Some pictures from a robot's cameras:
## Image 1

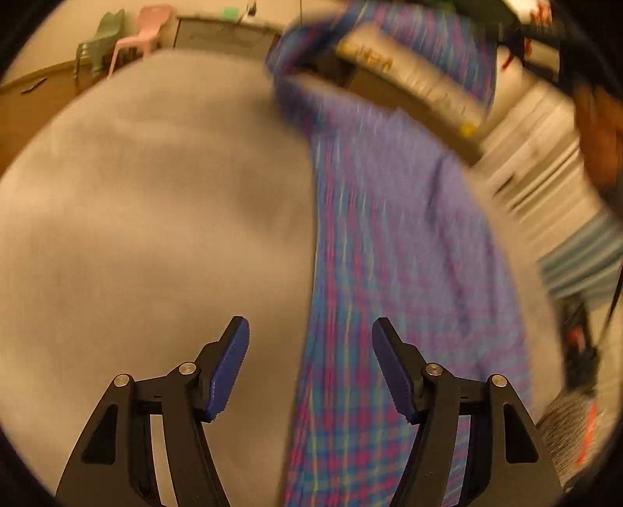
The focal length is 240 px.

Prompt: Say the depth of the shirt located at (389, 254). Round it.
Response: about 0.23 m

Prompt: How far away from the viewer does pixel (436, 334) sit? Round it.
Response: about 0.21 m

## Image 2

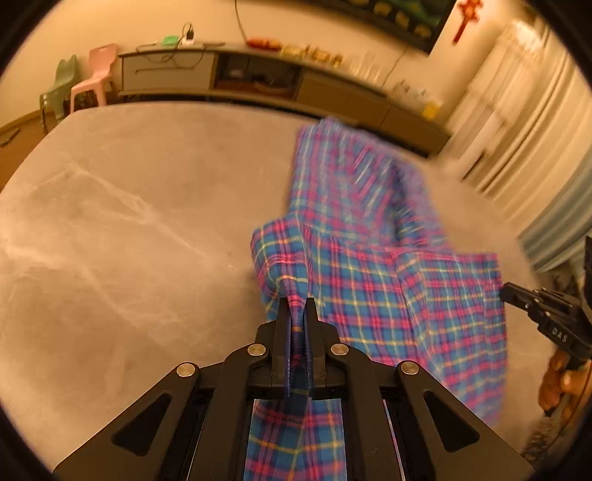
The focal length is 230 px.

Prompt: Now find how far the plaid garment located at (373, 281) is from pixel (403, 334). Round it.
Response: about 0.06 m

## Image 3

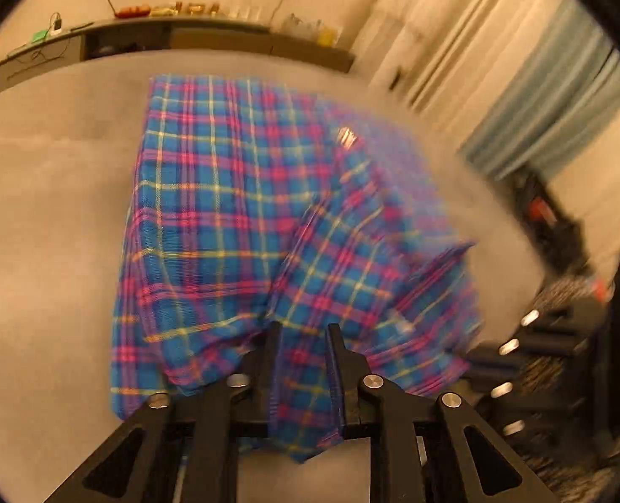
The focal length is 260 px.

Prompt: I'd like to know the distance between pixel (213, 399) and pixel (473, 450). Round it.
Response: about 0.07 m

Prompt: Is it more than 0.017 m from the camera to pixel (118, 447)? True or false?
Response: true

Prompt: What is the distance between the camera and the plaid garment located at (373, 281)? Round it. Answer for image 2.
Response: about 0.21 m

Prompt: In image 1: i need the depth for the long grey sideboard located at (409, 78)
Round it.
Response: about 1.25 m

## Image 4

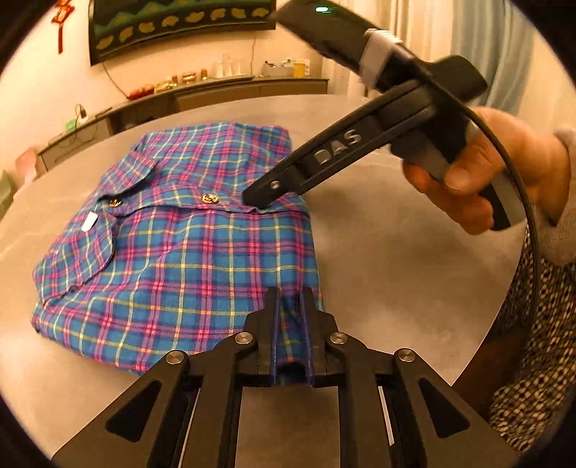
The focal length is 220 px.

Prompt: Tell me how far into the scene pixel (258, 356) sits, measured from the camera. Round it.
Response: about 0.07 m

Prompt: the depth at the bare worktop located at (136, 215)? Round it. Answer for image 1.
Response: about 0.15 m

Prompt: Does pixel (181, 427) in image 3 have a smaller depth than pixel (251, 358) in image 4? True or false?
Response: true

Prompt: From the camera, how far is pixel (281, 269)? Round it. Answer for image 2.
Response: about 0.14 m

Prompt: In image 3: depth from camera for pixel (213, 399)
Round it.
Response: about 0.06 m

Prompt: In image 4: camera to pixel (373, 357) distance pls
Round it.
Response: about 0.07 m

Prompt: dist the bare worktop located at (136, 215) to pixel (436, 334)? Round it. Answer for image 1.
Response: about 0.29 m

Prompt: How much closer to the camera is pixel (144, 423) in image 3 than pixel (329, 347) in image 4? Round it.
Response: 0.03 m

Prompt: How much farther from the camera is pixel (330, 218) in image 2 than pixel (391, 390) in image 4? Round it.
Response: 0.19 m

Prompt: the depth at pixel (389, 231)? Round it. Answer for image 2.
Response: about 0.27 m

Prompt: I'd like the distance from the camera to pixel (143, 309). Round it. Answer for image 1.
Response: about 0.13 m

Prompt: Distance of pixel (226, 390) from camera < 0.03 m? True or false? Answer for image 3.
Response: false

